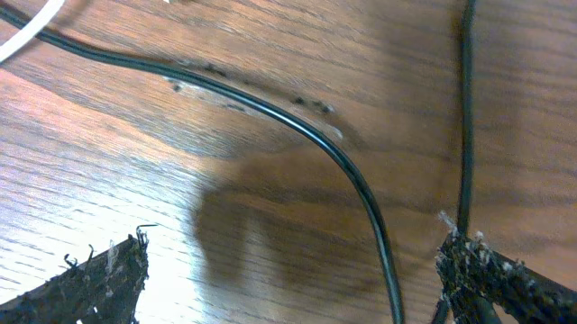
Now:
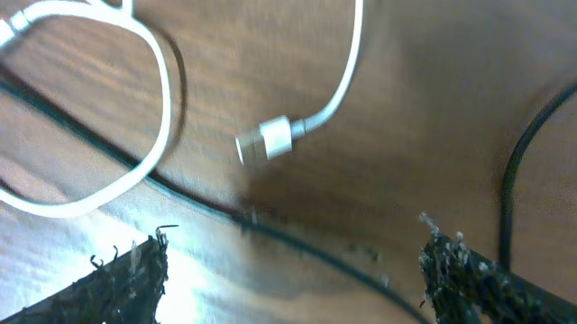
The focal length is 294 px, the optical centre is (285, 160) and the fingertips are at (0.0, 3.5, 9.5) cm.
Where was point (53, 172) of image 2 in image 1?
out of view
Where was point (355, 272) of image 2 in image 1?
[303, 125]
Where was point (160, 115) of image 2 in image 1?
out of view
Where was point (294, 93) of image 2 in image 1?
out of view
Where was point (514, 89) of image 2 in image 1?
out of view
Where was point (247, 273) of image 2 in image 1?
[184, 133]
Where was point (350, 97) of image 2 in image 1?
out of view
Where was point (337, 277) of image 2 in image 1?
[285, 134]
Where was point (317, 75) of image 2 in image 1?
out of view
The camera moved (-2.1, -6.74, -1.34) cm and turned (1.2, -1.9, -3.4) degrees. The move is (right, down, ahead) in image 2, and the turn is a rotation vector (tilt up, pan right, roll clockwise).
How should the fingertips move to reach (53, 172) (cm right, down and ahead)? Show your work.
Match in image 1: out of view, so can't triangulate
Depth: about 14.2 cm
Right of the camera: about -11.4 cm
Down from the camera: about 0.6 cm
Offset = (right, down, depth) - fingertips = (-11.4, 0.6, 14.2) - (0.0, 3.5, 9.5) = (-11.4, -2.9, 4.7) cm
Between the fingers? no
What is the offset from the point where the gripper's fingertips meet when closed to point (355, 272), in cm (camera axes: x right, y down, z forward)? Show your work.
Match in image 1: (303, 125)
Lens distortion: small
Without the rotation = (303, 125) rotated by (-1.2, 1.9, 3.4) degrees = (315, 133)
Parallax in y = 133 - 272 = -139 px
Pixels from centre = 133 - 160 = -27 px
Depth = (focal length * move down - pixels from centre * move ahead) / parallax = (294 * (-6.74) - (-27) * (-1.34)) / (-139) = (-1981.56 - 36.18) / (-139) = -2017.74 / (-139) = 14.5 cm
Right of the camera = (x - centre x) * depth / focal length = (355 - 285) * 14.5 / 294 = 3.5 cm
Down from the camera = (y - centre y) * depth / focal length = (272 - 160) * 14.5 / 294 = 5.5 cm
Offset = (right, down, depth) - fingertips = (3.5, 5.5, 14.5) - (0.0, 3.5, 9.5) = (3.5, 2.0, 5.0) cm
Between the fingers? no
